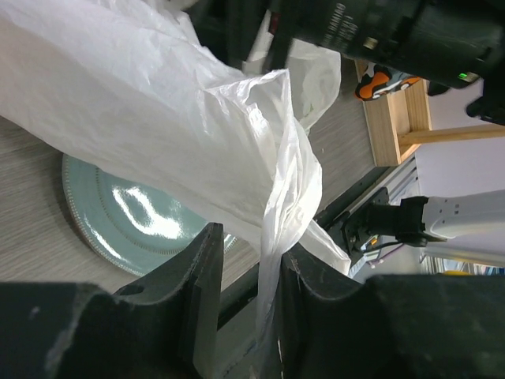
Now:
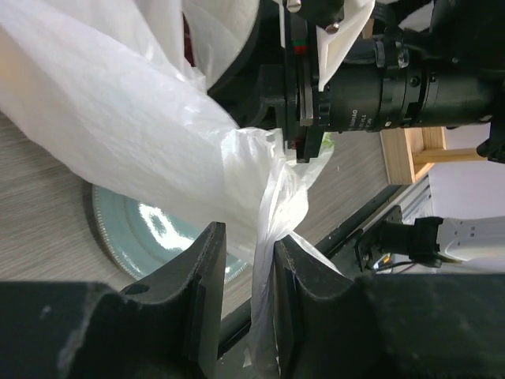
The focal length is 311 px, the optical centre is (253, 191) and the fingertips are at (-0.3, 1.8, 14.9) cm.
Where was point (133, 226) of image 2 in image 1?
[109, 209]
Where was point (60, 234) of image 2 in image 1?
[30, 219]
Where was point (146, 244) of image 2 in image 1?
[123, 227]
